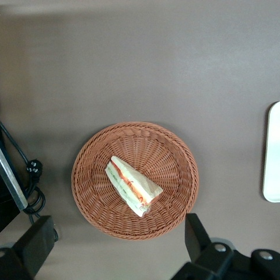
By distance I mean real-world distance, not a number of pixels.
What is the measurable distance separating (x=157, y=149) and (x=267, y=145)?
0.904ft

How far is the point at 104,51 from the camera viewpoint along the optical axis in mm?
512

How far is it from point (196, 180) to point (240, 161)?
14.3cm

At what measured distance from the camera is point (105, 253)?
0.623m

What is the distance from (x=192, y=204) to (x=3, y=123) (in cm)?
48.7

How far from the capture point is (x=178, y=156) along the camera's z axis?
531mm

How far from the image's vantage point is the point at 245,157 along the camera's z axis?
0.563 meters

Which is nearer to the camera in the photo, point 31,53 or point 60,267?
point 31,53

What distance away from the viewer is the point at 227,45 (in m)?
0.508

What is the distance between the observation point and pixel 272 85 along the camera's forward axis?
0.525 meters

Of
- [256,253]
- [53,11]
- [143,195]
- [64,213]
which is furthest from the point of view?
[64,213]

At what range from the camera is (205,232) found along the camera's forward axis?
0.396 feet

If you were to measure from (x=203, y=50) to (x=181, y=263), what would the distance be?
56.8 centimetres

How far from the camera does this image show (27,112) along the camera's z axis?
542 mm

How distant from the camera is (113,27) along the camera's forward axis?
19.76 inches

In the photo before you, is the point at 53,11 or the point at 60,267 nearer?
the point at 53,11

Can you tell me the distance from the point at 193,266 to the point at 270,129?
0.551 meters

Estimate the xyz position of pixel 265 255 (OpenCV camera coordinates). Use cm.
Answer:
(5.5, 5.0, 9.5)

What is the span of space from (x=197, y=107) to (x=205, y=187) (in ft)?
0.688

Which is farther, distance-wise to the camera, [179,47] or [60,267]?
[60,267]

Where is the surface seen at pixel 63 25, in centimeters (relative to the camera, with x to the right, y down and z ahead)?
(-16.6, -25.1, 50.2)

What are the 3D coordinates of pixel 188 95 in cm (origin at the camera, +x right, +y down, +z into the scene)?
(11.5, -10.4, 53.2)

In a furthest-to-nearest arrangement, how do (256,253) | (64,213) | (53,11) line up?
(64,213) > (53,11) > (256,253)
